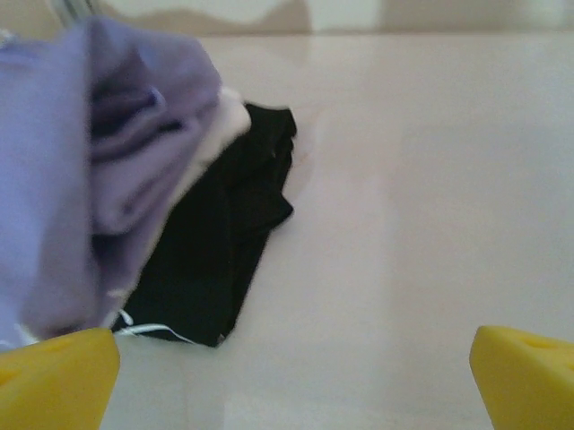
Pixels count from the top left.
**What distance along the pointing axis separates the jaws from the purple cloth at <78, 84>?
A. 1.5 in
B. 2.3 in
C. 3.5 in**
A

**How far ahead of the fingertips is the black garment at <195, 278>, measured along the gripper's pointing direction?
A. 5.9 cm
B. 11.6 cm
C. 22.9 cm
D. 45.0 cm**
A

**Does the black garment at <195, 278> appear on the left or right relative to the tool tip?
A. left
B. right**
A

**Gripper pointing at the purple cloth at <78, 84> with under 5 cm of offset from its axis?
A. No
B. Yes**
A

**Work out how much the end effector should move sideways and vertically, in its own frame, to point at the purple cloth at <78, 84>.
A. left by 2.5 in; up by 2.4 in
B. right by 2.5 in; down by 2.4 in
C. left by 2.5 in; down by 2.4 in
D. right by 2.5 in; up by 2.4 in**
A

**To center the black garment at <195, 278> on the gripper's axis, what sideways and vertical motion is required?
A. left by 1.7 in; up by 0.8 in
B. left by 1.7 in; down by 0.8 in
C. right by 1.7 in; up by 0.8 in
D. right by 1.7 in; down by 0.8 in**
B

